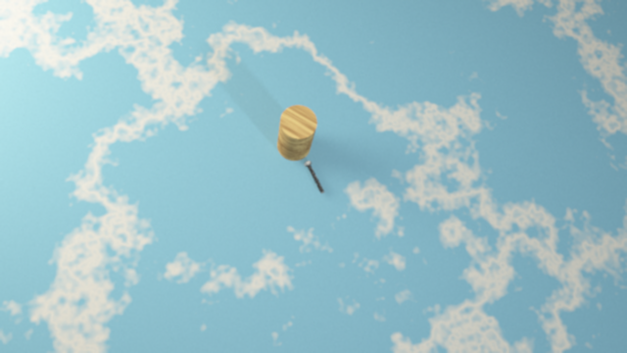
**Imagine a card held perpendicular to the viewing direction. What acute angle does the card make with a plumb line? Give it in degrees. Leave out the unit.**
69

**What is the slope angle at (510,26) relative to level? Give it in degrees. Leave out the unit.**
0

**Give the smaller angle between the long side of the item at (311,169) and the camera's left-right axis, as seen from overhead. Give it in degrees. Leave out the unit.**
63

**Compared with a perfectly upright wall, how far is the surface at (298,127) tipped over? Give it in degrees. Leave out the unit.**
90

